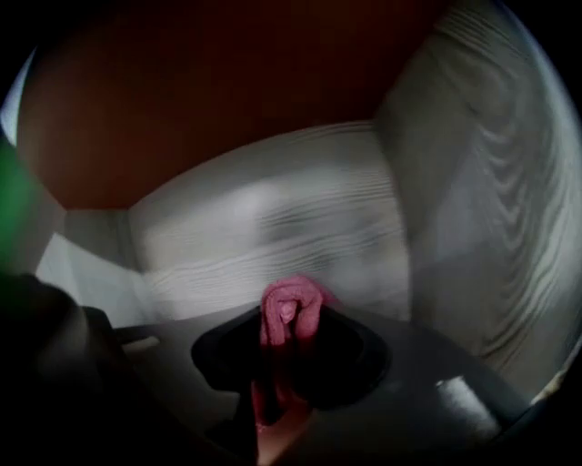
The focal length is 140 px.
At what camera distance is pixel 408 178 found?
0.081 metres

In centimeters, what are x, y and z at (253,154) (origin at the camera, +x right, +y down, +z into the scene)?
(-3.2, -6.4, 10.3)

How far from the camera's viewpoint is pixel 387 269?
10.4cm

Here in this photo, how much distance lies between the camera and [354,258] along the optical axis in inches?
4.14

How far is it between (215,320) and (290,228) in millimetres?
127

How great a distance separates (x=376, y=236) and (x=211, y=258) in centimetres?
14.3

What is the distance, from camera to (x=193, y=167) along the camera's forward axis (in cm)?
10.6

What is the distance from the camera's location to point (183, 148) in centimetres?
8.0

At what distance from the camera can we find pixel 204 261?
111mm

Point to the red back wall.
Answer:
(209, 82)

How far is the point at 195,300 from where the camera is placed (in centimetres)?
11.4

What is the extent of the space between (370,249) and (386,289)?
4.3 cm

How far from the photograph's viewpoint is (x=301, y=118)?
0.090 meters

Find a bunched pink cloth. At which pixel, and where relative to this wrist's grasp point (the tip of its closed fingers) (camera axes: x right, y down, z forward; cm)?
[291, 306], offset (0.7, 0.3, -1.0)

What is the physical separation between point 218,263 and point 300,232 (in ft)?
0.248

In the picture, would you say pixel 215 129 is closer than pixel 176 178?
Yes

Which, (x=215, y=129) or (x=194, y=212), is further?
(x=194, y=212)

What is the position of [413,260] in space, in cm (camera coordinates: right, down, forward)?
(10.6, 2.5, 9.6)
